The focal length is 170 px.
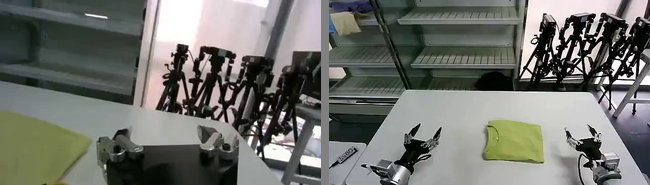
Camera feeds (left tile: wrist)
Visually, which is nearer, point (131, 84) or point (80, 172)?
point (80, 172)

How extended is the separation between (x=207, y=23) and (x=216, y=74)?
0.561 meters

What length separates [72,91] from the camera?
1.392 metres

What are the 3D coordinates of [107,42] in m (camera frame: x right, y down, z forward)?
(-0.437, -0.426, 1.329)

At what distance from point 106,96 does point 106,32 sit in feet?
1.697

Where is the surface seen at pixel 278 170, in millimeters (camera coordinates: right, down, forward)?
(1261, 805, 1785)

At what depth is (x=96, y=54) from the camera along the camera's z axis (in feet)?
4.444

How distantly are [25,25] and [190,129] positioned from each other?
1.475 metres

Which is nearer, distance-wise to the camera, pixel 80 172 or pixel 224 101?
pixel 80 172

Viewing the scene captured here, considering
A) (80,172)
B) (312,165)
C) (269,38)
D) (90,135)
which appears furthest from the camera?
(312,165)

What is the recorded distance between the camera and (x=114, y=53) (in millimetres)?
1348

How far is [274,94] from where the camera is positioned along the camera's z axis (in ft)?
4.243

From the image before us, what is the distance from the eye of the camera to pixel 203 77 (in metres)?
1.222

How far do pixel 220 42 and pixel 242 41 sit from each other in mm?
205

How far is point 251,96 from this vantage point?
1.222m

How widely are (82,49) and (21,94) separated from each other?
933 mm

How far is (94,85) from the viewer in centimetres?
103.6

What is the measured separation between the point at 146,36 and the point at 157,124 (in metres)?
0.673

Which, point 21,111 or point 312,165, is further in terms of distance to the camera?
point 312,165

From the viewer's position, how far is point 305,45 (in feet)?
4.882

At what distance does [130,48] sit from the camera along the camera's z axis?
1.336 metres

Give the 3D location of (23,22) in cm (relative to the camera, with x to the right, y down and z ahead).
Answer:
(-102.5, -54.2, 121.1)

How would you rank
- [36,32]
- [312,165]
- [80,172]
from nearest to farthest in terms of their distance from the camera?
[80,172] < [36,32] < [312,165]
